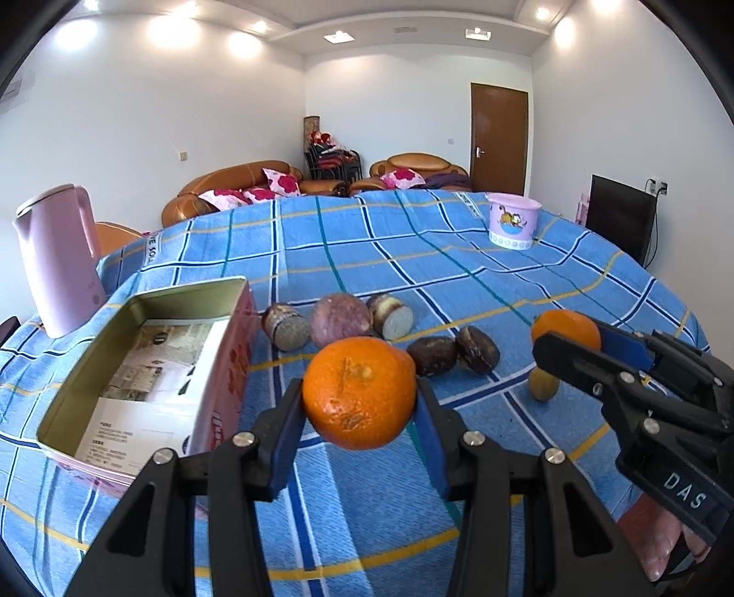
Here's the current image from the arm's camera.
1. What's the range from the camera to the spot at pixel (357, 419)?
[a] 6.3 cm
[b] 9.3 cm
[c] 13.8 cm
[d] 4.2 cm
b
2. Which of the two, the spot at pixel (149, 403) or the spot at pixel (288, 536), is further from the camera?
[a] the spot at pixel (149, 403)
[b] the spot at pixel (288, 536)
a
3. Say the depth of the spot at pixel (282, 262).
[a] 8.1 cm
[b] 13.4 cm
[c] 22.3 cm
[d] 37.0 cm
d
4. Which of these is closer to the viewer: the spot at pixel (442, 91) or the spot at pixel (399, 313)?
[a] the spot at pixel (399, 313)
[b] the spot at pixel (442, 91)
a
